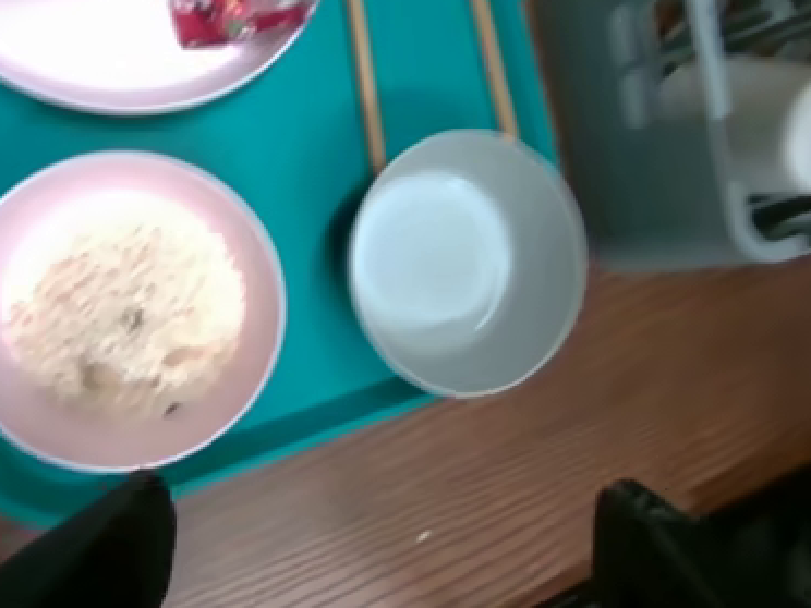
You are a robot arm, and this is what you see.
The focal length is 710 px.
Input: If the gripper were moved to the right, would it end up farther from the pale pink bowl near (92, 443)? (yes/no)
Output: Yes.
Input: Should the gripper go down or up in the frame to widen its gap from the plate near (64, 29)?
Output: Down.
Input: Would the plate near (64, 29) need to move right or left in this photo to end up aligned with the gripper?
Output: Right.
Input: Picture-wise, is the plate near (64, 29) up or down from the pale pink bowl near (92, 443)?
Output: Up.
